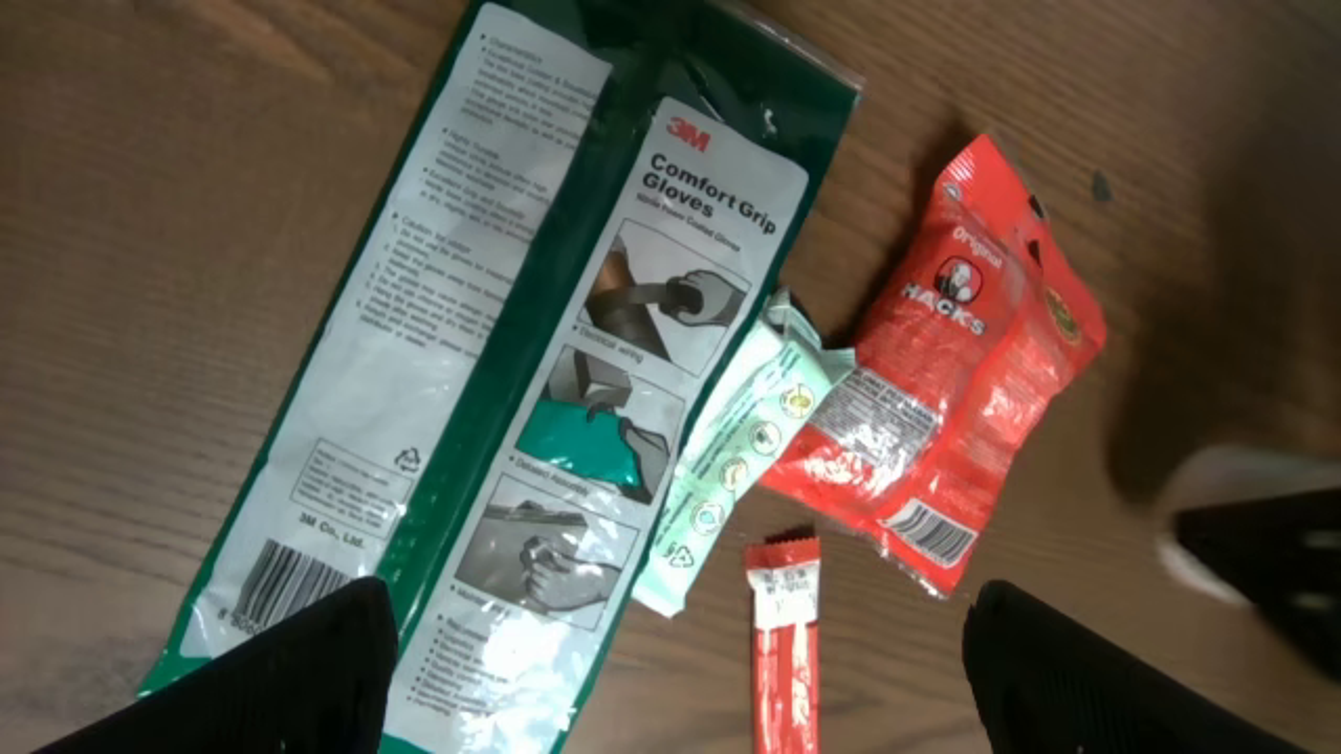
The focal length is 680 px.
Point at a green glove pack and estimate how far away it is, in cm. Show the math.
Pixel: (598, 197)
Edge pixels: (333, 297), (673, 460)
Size in pixels = √((673 - 333)² + (460 - 297)²) = 377 px
Physical size ≈ 12.7 cm
Distance = focal length · physical size / size in pixels = 680 · 12.7 / 377 = 22.9 cm
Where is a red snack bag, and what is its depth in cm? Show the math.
Pixel: (985, 331)
Edge pixels: (857, 528), (1045, 220)
Size in pixels = √((1045 - 857)² + (528 - 220)²) = 361 px
Physical size ≈ 15.3 cm
Distance = focal length · physical size / size in pixels = 680 · 15.3 / 361 = 28.8 cm
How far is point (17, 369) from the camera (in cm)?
21.0
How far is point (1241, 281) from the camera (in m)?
0.357
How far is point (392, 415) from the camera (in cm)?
22.7
